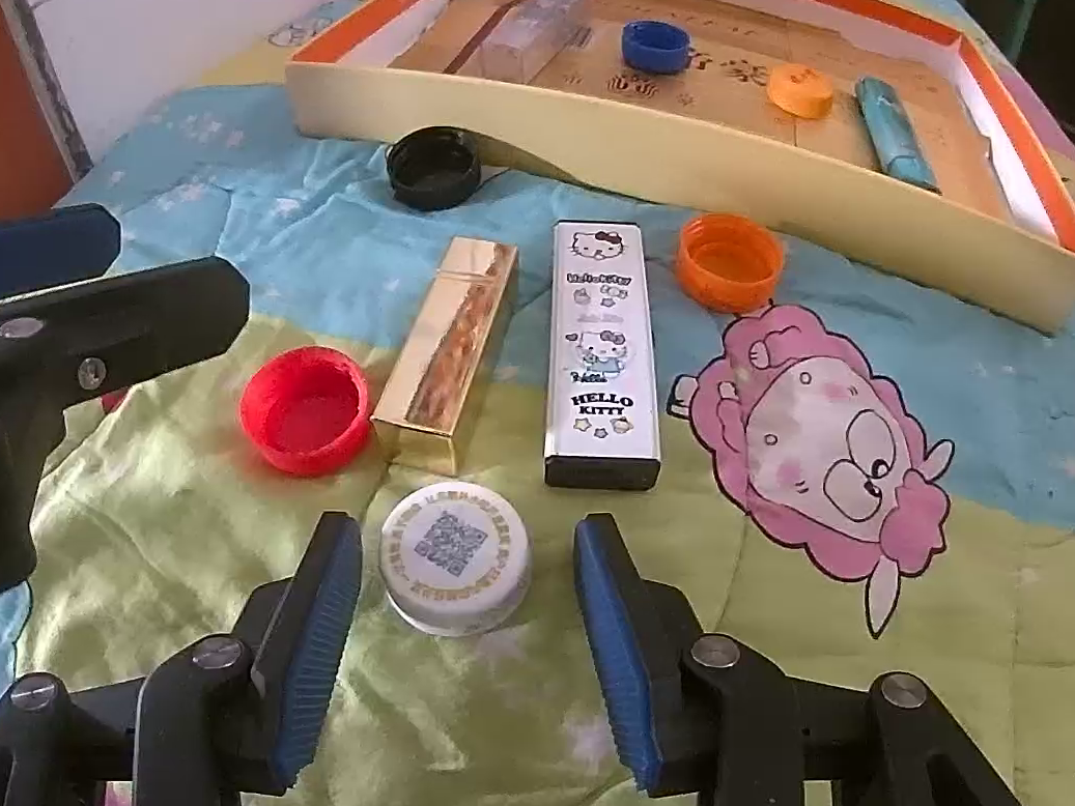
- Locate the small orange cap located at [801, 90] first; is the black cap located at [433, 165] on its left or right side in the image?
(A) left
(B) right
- (A) left
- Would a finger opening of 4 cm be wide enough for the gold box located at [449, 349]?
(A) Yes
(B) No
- (A) Yes
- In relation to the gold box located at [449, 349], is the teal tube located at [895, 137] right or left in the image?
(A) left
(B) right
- (B) right
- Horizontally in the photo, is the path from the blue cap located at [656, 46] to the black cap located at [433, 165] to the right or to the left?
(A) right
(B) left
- (B) left
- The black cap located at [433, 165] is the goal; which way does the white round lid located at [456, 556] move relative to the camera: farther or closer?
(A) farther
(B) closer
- (A) farther
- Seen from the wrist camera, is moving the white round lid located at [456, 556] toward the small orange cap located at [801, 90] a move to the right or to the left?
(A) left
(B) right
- (B) right
